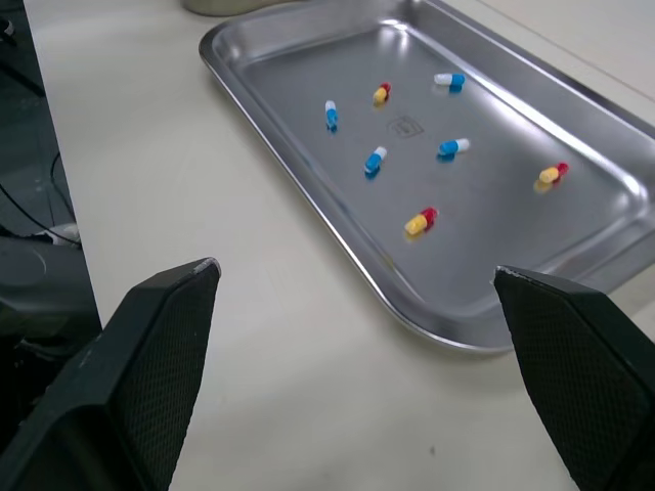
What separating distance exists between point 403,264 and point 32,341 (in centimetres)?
35.8

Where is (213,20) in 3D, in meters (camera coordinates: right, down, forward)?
(-0.108, -0.212, 0.372)

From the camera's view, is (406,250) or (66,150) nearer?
(406,250)

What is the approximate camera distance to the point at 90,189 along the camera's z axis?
0.781 feet

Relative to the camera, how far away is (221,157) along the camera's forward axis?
25.6 cm

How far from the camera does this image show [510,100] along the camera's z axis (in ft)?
0.97

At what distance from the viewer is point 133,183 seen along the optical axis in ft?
0.79

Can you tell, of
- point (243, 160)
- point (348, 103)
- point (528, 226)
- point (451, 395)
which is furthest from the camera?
point (348, 103)

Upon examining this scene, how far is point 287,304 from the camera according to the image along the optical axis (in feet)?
0.63

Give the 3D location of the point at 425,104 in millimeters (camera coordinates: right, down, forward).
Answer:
(71, -105, 293)

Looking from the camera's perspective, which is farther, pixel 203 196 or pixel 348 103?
pixel 348 103

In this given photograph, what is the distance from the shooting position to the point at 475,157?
10.21 inches

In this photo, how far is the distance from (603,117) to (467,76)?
0.345ft

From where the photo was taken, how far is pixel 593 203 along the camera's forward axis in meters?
0.24

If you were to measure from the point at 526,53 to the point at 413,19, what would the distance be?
0.364 feet

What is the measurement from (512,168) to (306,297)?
0.522ft

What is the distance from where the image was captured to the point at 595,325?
0.07 m

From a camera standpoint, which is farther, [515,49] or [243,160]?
[515,49]

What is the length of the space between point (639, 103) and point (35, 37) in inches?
19.87

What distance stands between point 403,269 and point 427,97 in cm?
15.9

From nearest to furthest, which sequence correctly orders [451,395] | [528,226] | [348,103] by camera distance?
[451,395]
[528,226]
[348,103]

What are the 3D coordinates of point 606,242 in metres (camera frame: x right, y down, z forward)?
(0.148, -0.002, 0.210)

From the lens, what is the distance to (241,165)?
252 millimetres
